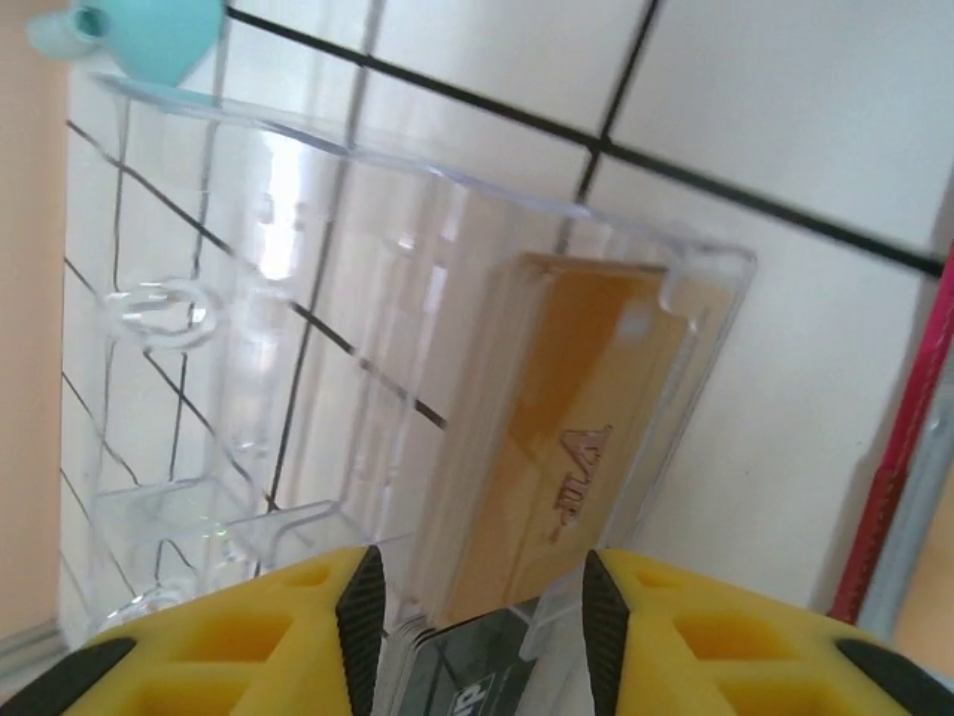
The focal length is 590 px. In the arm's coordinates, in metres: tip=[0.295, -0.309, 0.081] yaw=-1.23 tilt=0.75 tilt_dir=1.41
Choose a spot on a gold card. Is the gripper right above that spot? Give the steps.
Gold card: pixel (585, 433)
Spot straight below the gripper: (653, 474)
Error right in the image ≈ -0.005 m
Error up in the image ≈ 0.015 m
Image right, in the arm's axes = (cos(yaw), sin(yaw)) = (cos(-1.23), sin(-1.23)) = (0.334, -0.942)
Image up, in the arm's axes = (-sin(yaw), cos(yaw)) = (0.942, 0.334)
Move = error right × image right + error up × image up = -0.005 × (0.334, -0.942) + 0.015 × (0.942, 0.334) = (0.012, 0.010) m
New position = tip + move = (0.295, -0.309) + (0.012, 0.010) = (0.307, -0.299) m
Length of the move = √(0.012² + 0.010²) = 0.016 m
Lined up (within 0.02 m)? 0.016 < 0.02, so yes
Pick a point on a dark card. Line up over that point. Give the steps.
Dark card: pixel (474, 671)
Spot straight below the gripper: (653, 474)
Error right in the image ≈ -0.038 m
Error up in the image ≈ -0.057 m
Image right, in the arm's axes = (cos(yaw), sin(yaw)) = (cos(-1.23), sin(-1.23)) = (0.334, -0.942)
Image up, in the arm's axes = (-sin(yaw), cos(yaw)) = (0.942, 0.334)
Move = error right × image right + error up × image up = -0.038 × (0.334, -0.942) + (-0.057) × (0.942, 0.334) = (-0.066, 0.017) m
New position = tip + move = (0.295, -0.309) + (-0.066, 0.017) = (0.229, -0.292) m
Length of the move = √((-0.066)² + 0.017²) = 0.068 m
Already lined up (within 0.02 m)? 0.068 ≥ 0.02, so no
